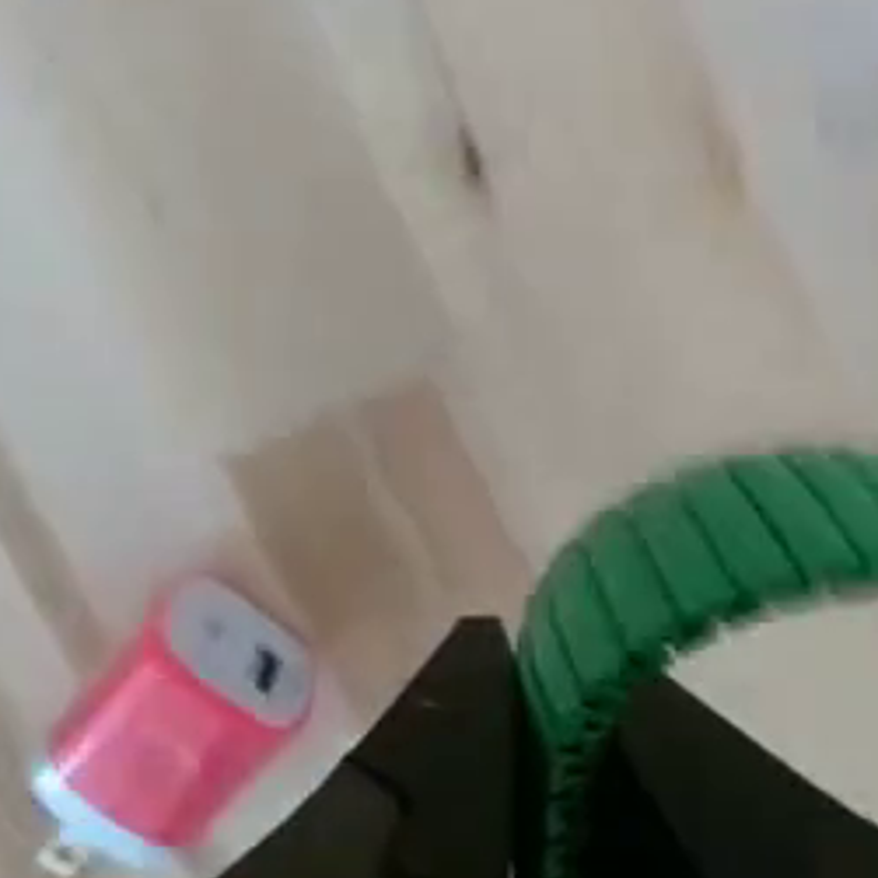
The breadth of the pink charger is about 27 mm.
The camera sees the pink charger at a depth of 165 mm.
